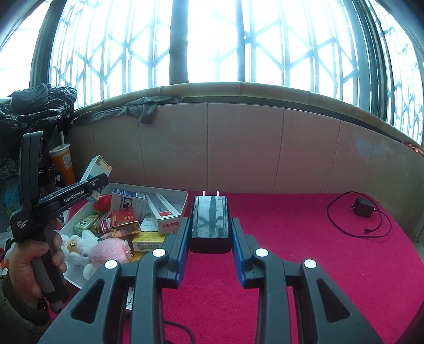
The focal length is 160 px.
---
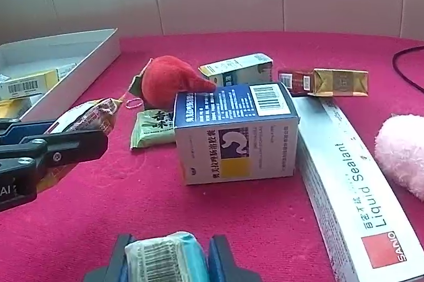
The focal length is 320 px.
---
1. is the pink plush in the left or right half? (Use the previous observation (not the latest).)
Left
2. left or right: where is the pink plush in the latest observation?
Right
